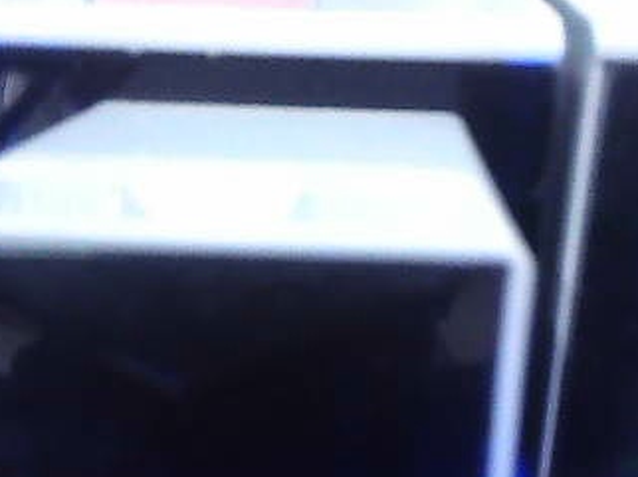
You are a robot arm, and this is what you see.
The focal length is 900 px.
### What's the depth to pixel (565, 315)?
8.2 cm

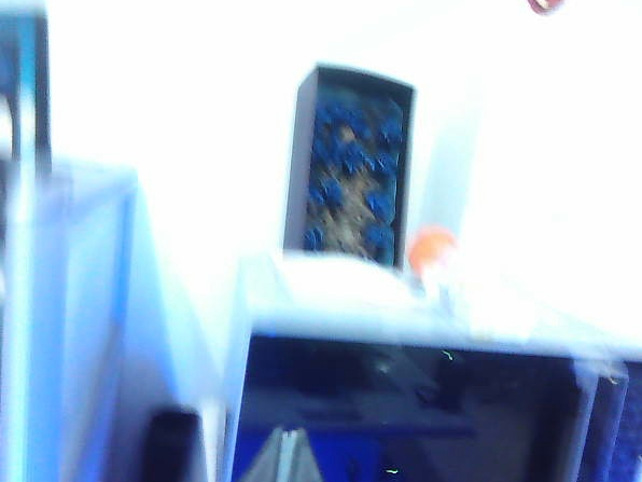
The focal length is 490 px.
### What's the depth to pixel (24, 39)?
83.7 cm

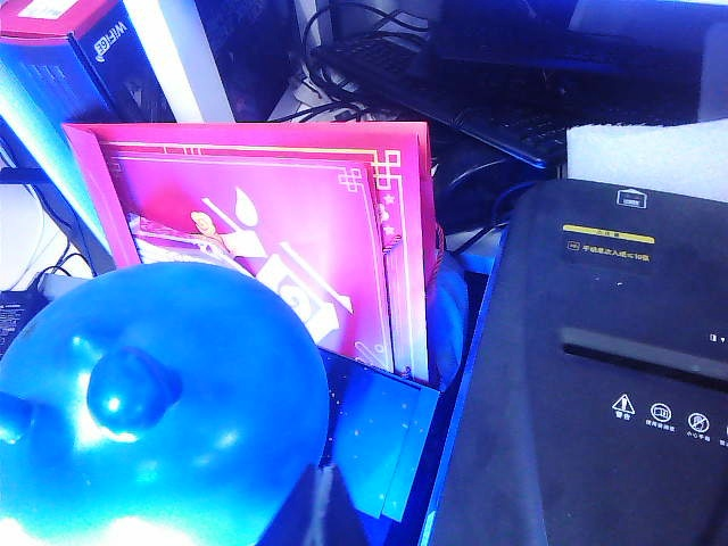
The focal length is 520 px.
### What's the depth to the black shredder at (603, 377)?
33.9 cm

